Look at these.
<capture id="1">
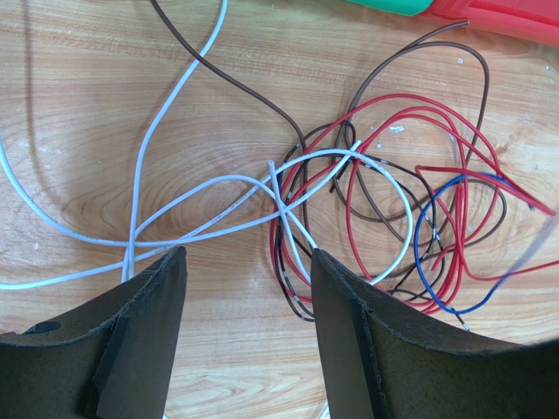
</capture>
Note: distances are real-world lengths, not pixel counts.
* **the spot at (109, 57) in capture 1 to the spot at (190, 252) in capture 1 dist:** 83 mm
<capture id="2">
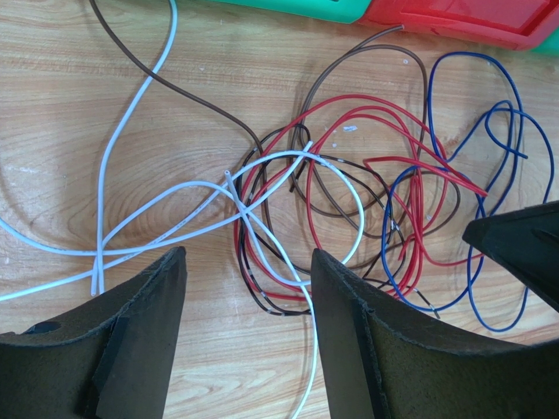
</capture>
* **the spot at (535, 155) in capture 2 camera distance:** 282 mm
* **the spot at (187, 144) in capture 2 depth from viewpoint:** 168 mm
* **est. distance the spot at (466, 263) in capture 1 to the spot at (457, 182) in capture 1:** 50 mm
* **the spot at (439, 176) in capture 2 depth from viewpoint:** 237 mm
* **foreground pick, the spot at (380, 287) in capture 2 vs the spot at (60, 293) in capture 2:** the spot at (60, 293) in capture 2
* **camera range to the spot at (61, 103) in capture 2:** 144 mm
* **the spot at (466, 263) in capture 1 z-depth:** 231 mm
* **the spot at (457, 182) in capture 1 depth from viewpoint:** 219 mm
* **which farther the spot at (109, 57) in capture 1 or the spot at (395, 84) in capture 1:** the spot at (395, 84) in capture 1
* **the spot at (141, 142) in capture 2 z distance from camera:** 159 mm
